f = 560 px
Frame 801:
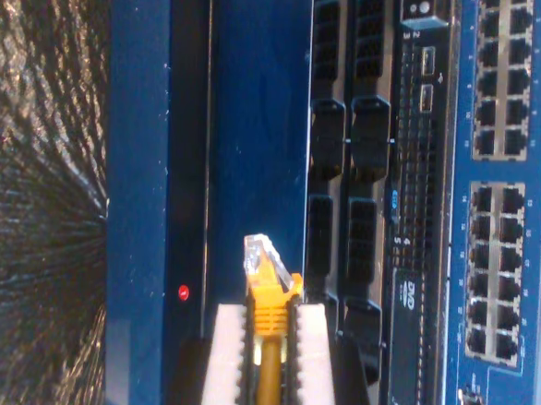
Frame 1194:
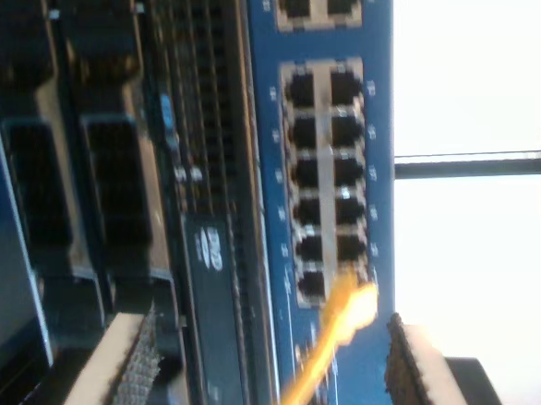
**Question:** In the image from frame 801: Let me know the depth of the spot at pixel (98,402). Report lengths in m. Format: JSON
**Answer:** {"result_m": 0.372}

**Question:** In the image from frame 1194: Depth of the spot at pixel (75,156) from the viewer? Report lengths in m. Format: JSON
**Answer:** {"result_m": 0.189}

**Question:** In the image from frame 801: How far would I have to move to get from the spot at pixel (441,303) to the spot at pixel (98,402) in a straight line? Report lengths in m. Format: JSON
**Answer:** {"result_m": 0.230}

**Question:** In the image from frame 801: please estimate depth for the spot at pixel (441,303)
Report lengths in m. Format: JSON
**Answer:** {"result_m": 0.291}

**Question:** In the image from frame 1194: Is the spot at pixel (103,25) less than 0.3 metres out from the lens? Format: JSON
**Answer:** {"result": true}

